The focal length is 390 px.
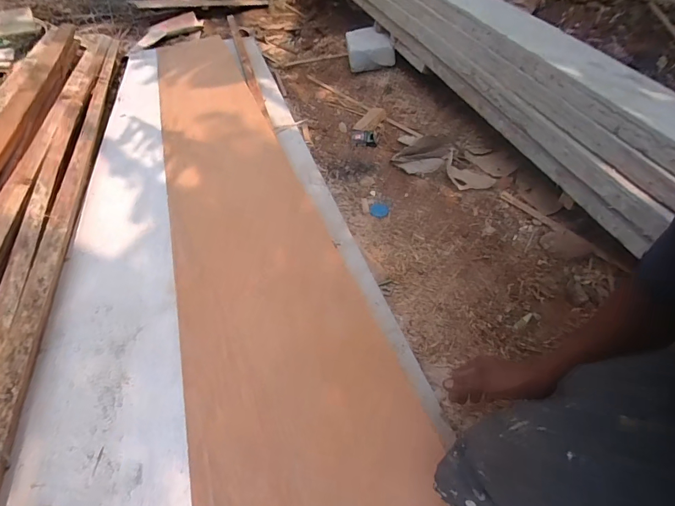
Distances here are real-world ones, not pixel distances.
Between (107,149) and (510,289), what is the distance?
4.312 feet

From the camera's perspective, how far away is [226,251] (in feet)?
2.960

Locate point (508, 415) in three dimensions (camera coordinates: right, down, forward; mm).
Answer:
(161, 154, 366)

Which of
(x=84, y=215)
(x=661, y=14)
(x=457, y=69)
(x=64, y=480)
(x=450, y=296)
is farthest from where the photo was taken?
(x=661, y=14)

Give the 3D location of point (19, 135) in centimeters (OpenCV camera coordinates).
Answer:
(-94.8, -35.1, 115.8)

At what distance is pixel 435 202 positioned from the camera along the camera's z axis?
1197 mm

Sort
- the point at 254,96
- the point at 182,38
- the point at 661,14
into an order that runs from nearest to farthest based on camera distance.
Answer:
the point at 254,96 < the point at 661,14 < the point at 182,38

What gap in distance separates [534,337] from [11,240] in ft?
3.740

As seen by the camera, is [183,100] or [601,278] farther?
[183,100]

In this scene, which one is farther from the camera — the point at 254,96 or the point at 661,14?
the point at 661,14

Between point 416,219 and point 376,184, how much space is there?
19.8 cm

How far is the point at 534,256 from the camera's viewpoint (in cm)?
102.2

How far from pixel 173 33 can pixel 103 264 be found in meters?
1.860

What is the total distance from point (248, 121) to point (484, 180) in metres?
0.792

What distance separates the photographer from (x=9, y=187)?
92.3cm

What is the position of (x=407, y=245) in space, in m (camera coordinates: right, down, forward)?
(0.192, -0.022, 1.056)

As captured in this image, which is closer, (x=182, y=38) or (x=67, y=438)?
(x=67, y=438)

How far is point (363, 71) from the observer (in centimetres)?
181.7

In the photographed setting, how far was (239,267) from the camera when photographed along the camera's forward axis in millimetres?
850

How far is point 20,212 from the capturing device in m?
0.885

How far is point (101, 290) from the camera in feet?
2.772

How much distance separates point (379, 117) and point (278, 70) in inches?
33.01

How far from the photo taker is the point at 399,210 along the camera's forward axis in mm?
1171
